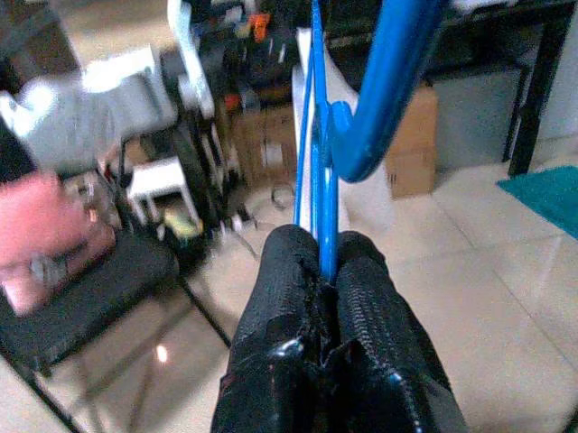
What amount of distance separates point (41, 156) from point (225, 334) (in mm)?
827

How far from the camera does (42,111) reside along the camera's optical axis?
0.257 meters

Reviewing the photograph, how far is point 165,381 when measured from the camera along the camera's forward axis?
3.096 ft

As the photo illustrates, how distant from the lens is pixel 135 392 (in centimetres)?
93.5

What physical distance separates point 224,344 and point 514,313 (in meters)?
0.770

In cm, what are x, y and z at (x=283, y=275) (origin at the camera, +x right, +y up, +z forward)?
(-0.1, -1.2, 7.1)

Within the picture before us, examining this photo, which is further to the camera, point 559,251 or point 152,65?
point 559,251

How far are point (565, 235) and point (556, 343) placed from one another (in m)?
0.395

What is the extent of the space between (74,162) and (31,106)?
0.154 ft

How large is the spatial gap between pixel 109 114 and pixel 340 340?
27.8cm

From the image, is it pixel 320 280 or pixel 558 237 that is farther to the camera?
pixel 558 237

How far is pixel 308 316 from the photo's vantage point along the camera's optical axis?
62 millimetres

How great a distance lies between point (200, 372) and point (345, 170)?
100.1 cm

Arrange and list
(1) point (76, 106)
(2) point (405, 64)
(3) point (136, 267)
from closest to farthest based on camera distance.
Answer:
1. (2) point (405, 64)
2. (1) point (76, 106)
3. (3) point (136, 267)

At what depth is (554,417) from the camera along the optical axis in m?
0.803

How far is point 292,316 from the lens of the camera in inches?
2.44

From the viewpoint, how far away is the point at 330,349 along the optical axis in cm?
6.2

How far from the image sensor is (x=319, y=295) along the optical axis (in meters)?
0.068

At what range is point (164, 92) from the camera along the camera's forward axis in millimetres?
289

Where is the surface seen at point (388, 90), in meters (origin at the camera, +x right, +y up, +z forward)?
(0.015, 0.019, 0.057)

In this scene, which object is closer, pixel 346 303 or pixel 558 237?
pixel 346 303

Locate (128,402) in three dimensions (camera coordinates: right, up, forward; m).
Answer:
(-0.405, -0.476, 0.920)

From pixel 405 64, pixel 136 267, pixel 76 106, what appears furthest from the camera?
pixel 136 267
